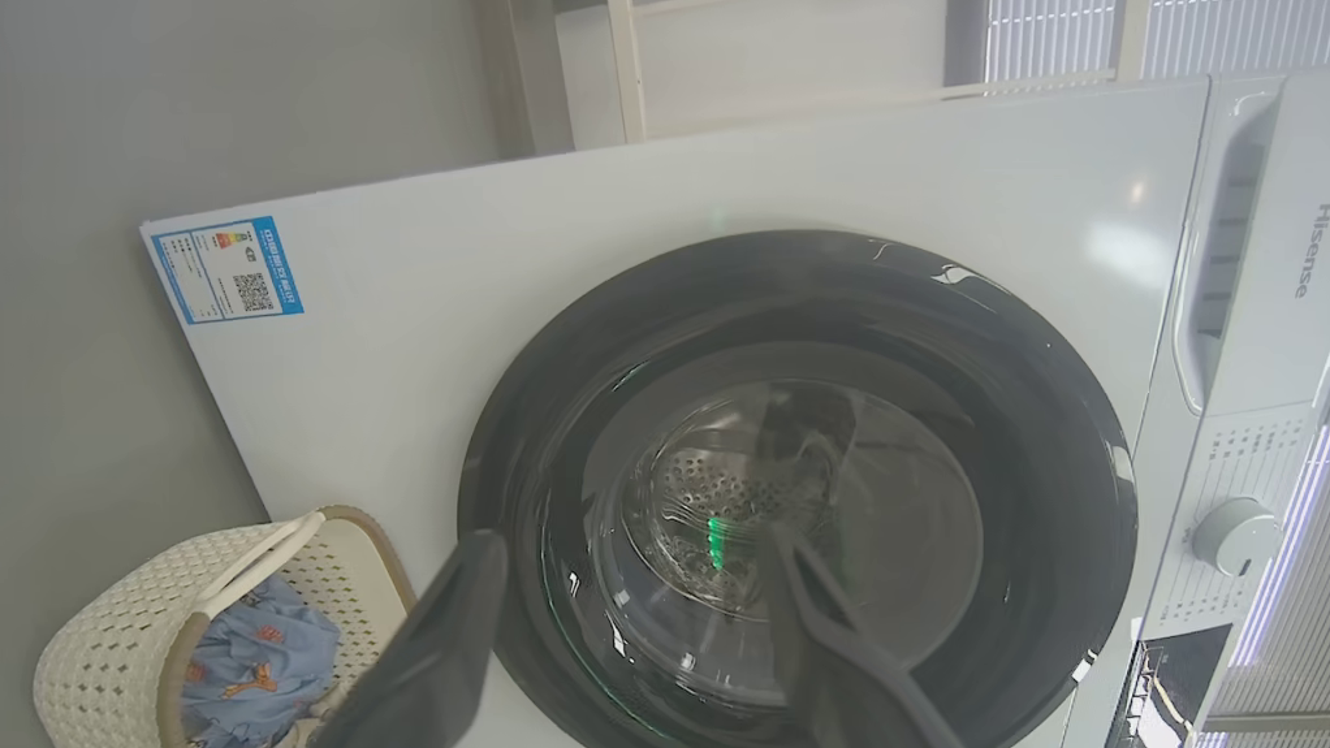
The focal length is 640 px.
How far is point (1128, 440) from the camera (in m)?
0.404
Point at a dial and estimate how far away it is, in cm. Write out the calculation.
Position in the image: (1235, 536)
Endpoints: (1209, 564), (1266, 507)
Size in the image = √((1266 − 1209)² + (564 − 507)²) = 81 px
Actual size ≈ 5.1 cm
Depth = focal length × actual size / size in the image = 640 × 5.1 / 81 = 40.3 cm
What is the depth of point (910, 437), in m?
0.430
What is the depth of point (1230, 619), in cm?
46.0
